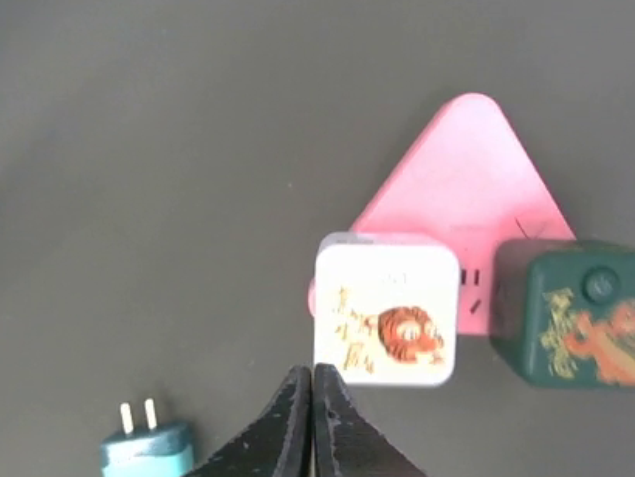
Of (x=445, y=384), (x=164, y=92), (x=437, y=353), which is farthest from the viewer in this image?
(x=164, y=92)

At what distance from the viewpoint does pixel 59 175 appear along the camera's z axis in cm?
34.0

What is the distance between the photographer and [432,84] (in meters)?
0.342

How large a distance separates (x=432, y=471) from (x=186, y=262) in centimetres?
17.6

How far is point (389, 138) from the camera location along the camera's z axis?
33.9cm

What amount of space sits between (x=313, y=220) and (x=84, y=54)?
158 millimetres

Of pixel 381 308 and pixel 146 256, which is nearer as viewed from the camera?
pixel 381 308

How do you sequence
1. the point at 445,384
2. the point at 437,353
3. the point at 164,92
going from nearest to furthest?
1. the point at 437,353
2. the point at 445,384
3. the point at 164,92

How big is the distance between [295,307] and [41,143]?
0.550ft

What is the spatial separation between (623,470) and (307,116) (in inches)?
10.21

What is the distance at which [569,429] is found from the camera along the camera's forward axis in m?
0.319

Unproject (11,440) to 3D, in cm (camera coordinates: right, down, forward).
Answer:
(-16.8, 11.1, 32.4)

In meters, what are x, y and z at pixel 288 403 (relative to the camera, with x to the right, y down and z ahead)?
(-0.005, 0.031, 0.111)

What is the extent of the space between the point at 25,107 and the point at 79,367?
0.147 metres

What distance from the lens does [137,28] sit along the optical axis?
1.145 feet

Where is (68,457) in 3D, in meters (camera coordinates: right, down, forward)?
(-0.136, 0.120, 0.323)

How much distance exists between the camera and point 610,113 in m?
0.338

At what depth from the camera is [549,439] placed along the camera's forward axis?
31.8 cm

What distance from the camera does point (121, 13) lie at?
0.350 meters

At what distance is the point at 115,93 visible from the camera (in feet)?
1.132

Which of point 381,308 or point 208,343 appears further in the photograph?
point 208,343

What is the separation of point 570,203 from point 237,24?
0.684 ft

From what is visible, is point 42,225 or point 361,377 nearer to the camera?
point 361,377
